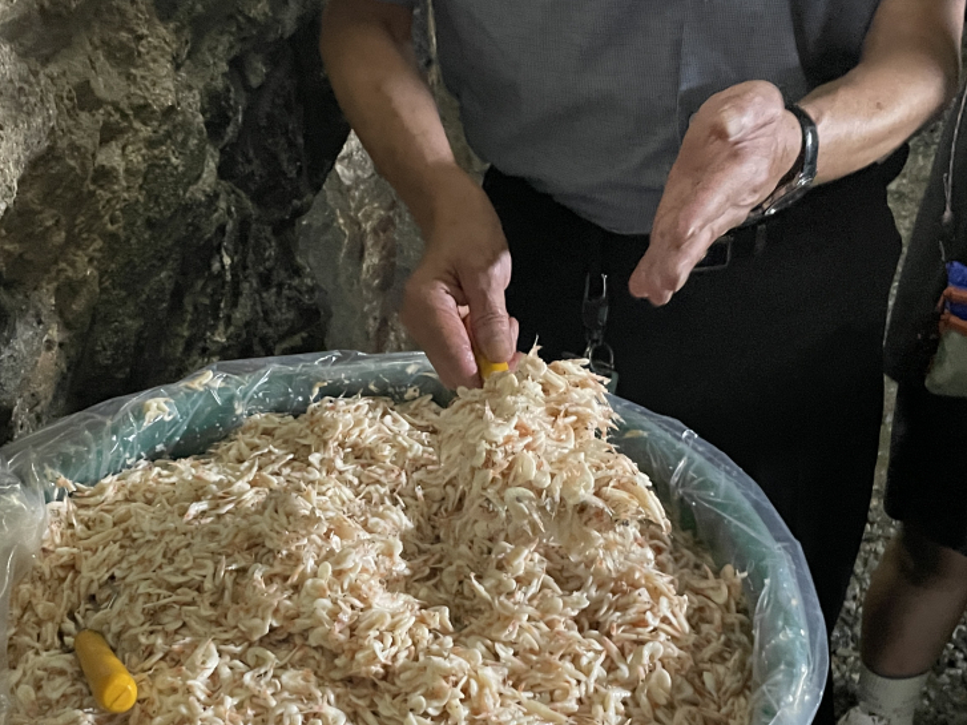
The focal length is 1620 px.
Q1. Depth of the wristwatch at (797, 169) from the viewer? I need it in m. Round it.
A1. Approx. 1.25 m

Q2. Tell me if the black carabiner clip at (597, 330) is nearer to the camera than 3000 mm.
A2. Yes

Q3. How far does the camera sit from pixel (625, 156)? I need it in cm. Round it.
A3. Approx. 138 cm

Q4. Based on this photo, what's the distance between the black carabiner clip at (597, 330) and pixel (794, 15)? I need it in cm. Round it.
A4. Approx. 31 cm

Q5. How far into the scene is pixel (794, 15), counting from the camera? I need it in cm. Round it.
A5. Approx. 136 cm

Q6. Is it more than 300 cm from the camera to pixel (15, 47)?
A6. No

